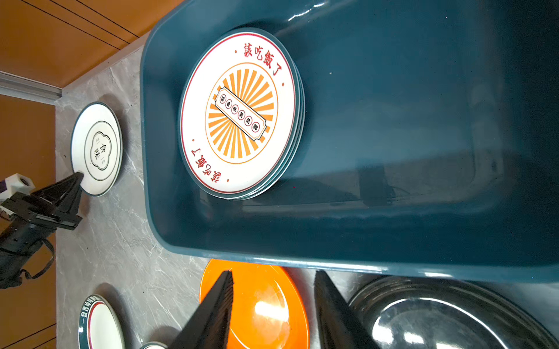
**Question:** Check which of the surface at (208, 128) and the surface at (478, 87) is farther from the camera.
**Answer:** The surface at (208, 128) is more distant.

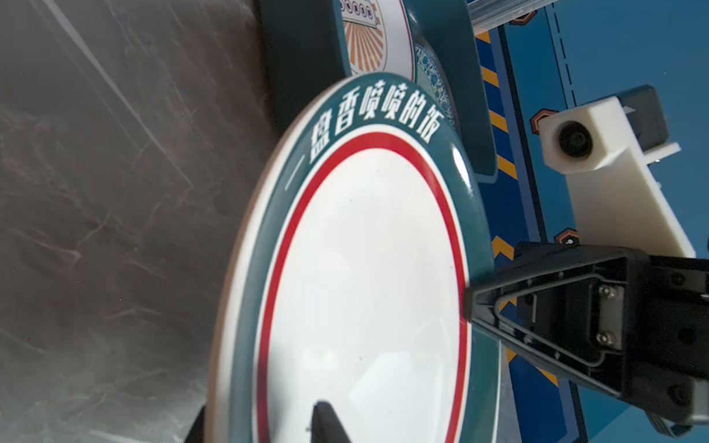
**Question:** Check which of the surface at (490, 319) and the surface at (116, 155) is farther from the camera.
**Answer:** The surface at (490, 319) is more distant.

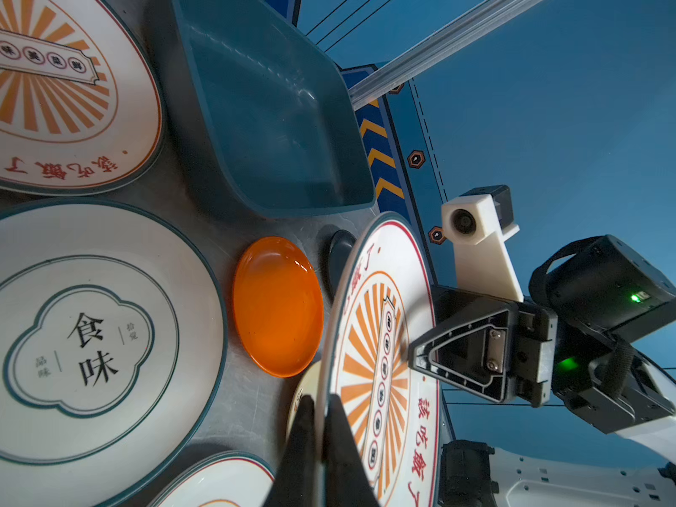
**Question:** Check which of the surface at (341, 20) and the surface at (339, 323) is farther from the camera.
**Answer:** The surface at (341, 20) is more distant.

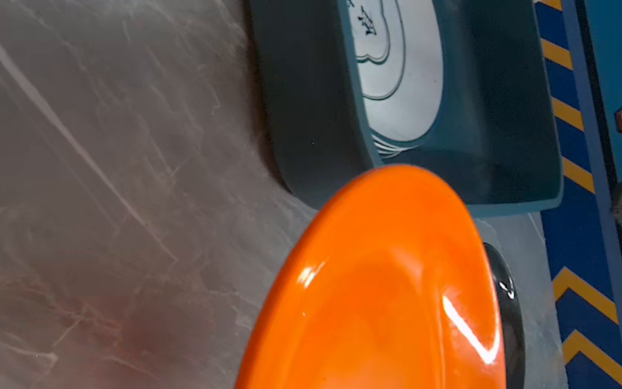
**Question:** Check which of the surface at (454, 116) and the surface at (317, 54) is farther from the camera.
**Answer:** The surface at (454, 116) is more distant.

